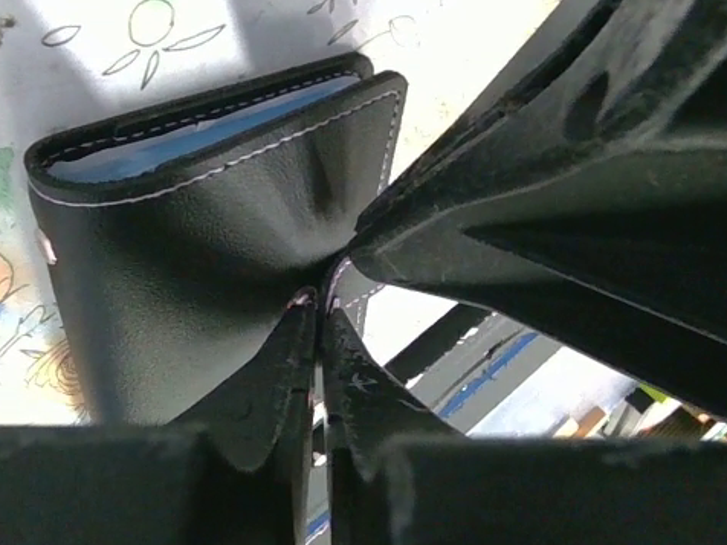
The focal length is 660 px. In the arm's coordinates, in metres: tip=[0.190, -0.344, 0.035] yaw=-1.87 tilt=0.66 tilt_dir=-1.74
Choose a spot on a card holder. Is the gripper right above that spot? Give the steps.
Card holder: at (202, 194)
Spot straight below the gripper: (257, 257)
Error right in the image: about -0.020 m
Error up in the image: about 0.046 m
Image right, in the arm's axes = (cos(yaw), sin(yaw)) = (cos(-1.87), sin(-1.87)) = (-0.295, -0.956)
Image up, in the arm's axes = (-sin(yaw), cos(yaw)) = (0.956, -0.295)
Move = error right * image right + error up * image up = -0.020 * (-0.295, -0.956) + 0.046 * (0.956, -0.295) = (0.050, 0.006) m
Goal = tip + move = (0.190, -0.344) + (0.050, 0.006) = (0.240, -0.338) m
Distance to move = sqrt(0.050^2 + 0.006^2) = 0.050 m
Lined up (within 0.02 m)? 0.050 >= 0.02, so no
